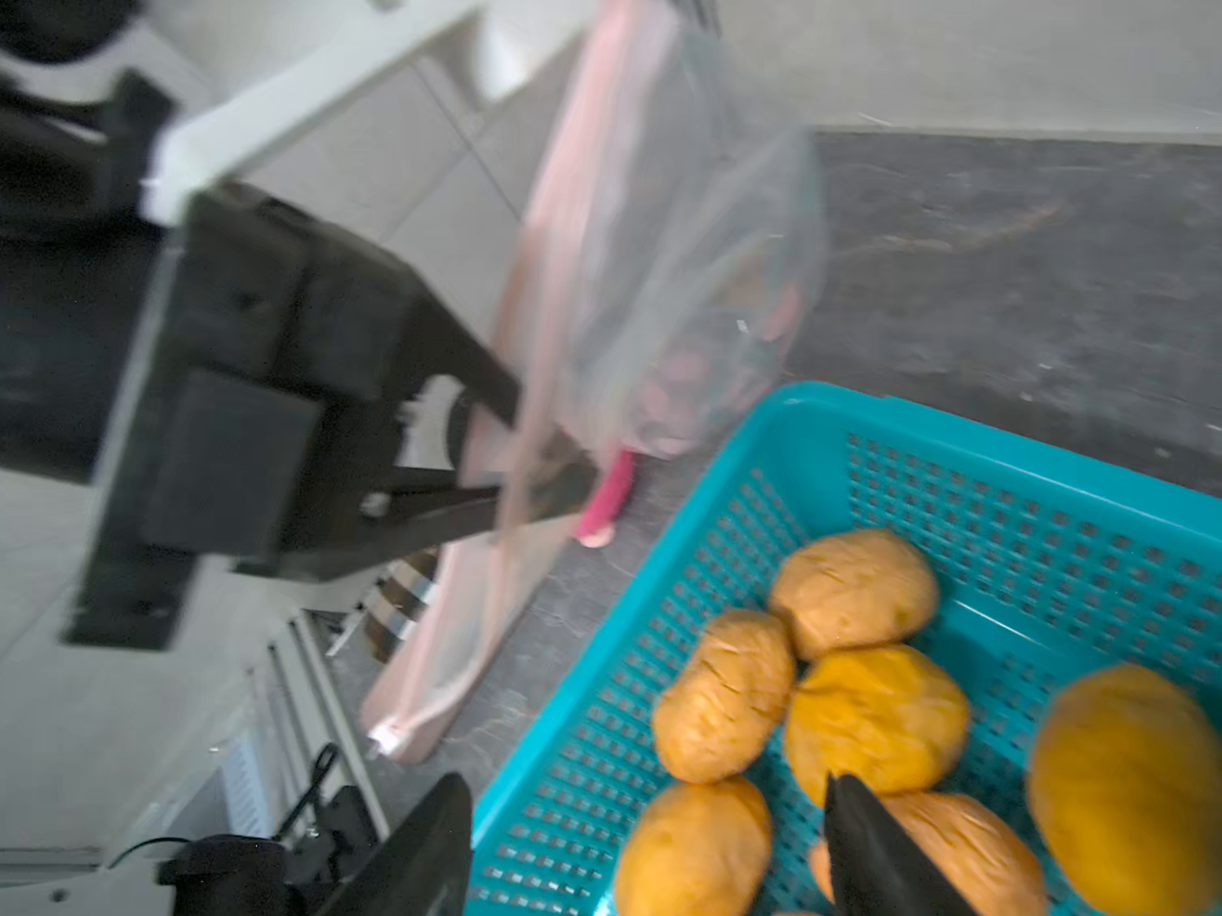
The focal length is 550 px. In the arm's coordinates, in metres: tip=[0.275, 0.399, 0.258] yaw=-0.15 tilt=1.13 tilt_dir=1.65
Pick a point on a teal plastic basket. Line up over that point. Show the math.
Teal plastic basket: at (1087, 501)
Where the gripper would land: (863, 867)
Gap right in the picture ≈ 0.120 m
Gap up in the picture ≈ 0.107 m
Picture right, in the arm's axes = (cos(yaw), sin(yaw)) = (cos(-0.15), sin(-0.15)) = (0.989, -0.149)
Picture up, in the arm's axes = (-sin(yaw), cos(yaw)) = (0.149, 0.989)
Move = gap right * picture right + gap up * picture up = 0.120 * (0.989, -0.149) + 0.107 * (0.149, 0.989) = (0.135, 0.088) m
New position = tip + move = (0.275, 0.399) + (0.135, 0.088) = (0.410, 0.487) m
Length of the move = sqrt(0.135^2 + 0.088^2) = 0.161 m
Lined up already (within 0.02 m)? 0.161 >= 0.02, so no
